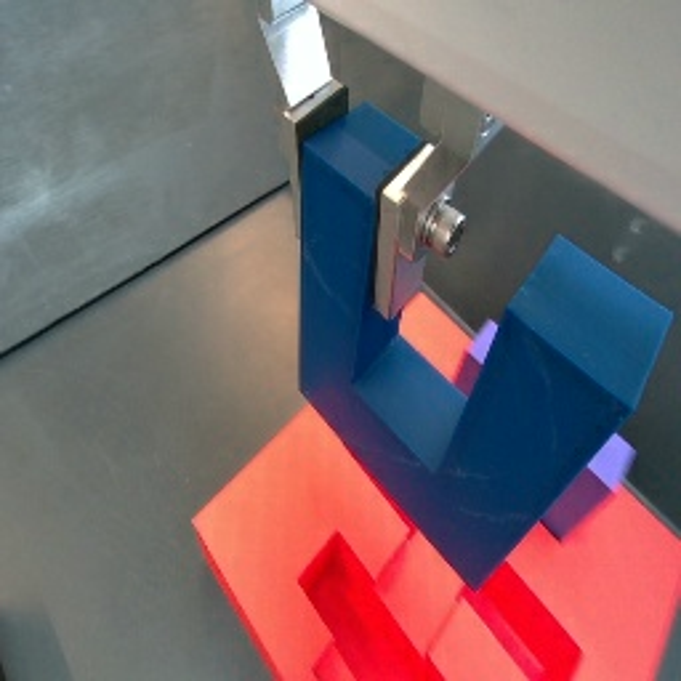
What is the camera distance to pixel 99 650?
260 mm

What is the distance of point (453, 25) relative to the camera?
7.2 cm

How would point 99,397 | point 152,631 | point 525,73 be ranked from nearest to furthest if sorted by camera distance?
point 525,73
point 152,631
point 99,397

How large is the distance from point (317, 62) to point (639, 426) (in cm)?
35.3

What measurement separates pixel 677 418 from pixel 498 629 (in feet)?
0.618

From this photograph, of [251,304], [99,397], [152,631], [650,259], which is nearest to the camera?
[152,631]

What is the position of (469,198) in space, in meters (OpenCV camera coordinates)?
(0.129, -0.101, 0.391)

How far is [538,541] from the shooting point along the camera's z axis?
0.873 feet

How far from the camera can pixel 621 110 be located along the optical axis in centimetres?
5.9

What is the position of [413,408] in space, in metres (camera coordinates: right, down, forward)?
(0.031, 0.020, 0.160)

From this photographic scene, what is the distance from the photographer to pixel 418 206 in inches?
4.24

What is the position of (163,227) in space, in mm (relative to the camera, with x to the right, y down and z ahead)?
(-172, -86, 420)

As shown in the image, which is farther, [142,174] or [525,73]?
[142,174]

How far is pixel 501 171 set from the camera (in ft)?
1.189

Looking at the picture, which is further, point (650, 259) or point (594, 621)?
point (650, 259)

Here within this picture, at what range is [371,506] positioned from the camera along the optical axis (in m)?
0.267

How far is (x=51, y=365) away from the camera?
13.92 inches

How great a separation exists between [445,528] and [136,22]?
0.454m

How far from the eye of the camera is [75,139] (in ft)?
1.245

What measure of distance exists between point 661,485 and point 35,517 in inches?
19.06

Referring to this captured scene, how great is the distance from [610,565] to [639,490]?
4.80 inches

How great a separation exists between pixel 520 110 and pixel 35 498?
14.09 inches
